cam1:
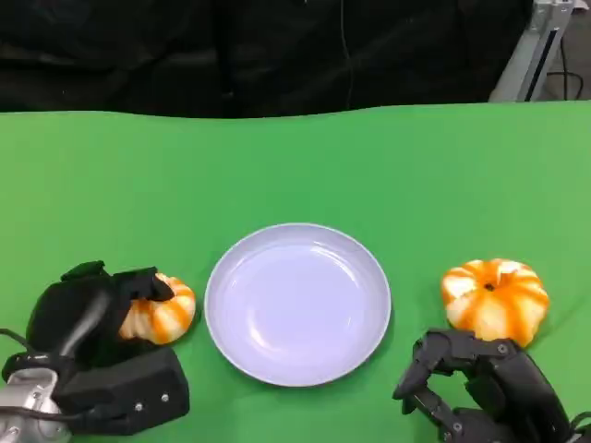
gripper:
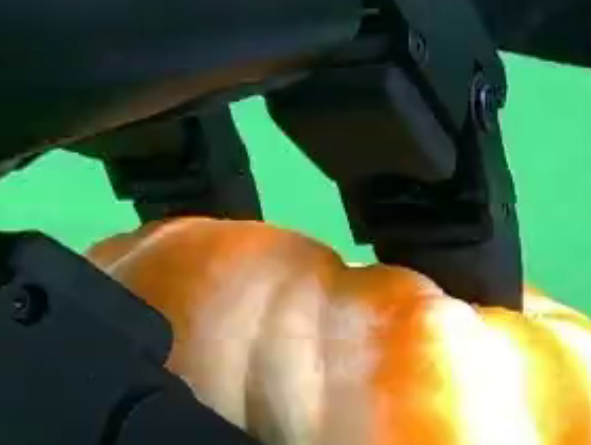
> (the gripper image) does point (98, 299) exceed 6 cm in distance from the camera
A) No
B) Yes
B
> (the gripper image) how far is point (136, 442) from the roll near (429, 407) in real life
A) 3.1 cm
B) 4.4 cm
B
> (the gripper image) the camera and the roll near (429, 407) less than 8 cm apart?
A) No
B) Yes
A
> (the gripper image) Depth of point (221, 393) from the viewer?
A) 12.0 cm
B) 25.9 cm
A
